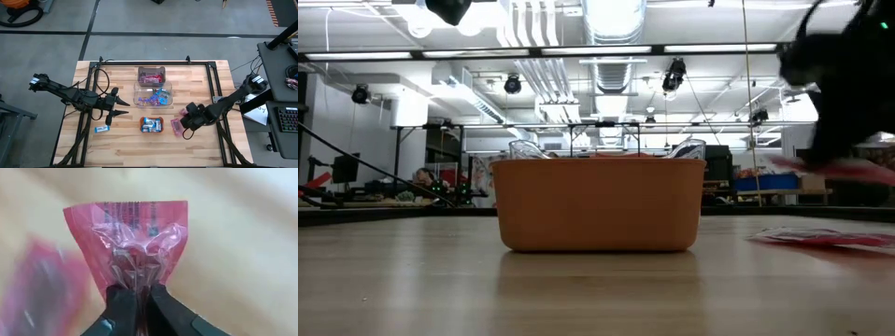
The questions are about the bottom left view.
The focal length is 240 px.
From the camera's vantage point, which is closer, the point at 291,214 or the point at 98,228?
the point at 98,228

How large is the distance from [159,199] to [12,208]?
10.9 cm

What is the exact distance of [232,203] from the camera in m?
0.17

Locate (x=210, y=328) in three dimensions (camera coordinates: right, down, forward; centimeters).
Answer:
(1.7, 2.1, 6.9)

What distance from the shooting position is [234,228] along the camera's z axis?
165 millimetres

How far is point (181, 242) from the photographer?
11.2 cm

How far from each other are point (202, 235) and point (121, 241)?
76 mm

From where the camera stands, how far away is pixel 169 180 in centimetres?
17.0

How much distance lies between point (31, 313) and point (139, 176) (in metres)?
0.12

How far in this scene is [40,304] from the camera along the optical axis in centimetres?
16.0

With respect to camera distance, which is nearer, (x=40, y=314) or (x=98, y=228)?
(x=98, y=228)

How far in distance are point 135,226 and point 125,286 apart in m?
0.03

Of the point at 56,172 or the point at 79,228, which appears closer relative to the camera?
the point at 79,228

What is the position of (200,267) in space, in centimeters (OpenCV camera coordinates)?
(3.3, 1.0, 16.3)

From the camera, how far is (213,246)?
6.46 inches

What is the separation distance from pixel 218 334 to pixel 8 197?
176 millimetres

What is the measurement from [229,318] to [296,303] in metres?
0.04

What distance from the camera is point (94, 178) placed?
0.566 ft

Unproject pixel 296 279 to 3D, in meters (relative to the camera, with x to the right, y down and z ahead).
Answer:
(0.091, 0.017, 0.160)

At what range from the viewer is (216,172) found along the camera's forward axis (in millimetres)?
169

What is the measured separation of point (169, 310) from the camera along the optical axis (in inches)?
3.13
